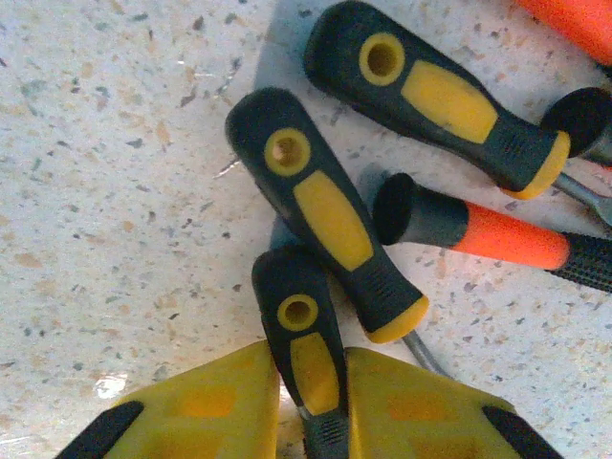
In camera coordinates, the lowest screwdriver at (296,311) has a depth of 3 inches.
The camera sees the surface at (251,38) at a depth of 3 inches.
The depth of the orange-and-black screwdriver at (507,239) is 3 inches.
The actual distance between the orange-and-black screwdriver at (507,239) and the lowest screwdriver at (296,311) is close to 2 inches.
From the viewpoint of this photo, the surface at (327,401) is 3 inches away.
